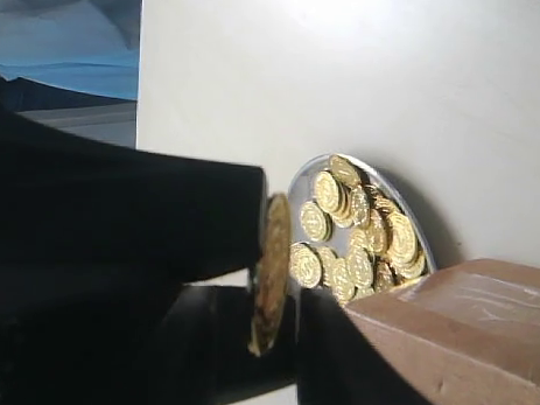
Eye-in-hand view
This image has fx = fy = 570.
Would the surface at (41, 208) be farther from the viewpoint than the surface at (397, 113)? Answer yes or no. no
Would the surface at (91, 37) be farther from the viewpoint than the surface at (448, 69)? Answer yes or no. yes
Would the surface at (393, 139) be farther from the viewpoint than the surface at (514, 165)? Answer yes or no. yes
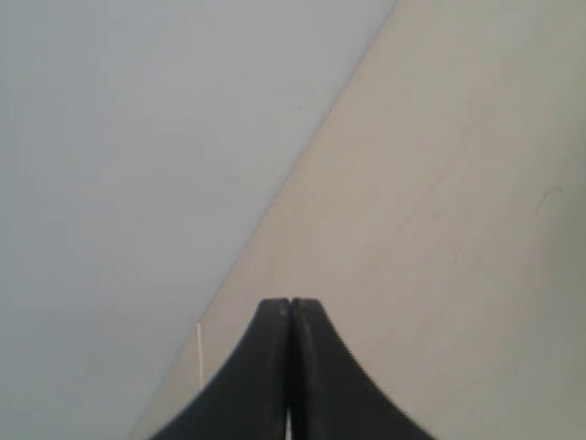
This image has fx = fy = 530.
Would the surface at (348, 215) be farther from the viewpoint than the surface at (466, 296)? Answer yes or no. yes
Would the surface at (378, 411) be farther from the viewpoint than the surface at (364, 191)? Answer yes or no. no
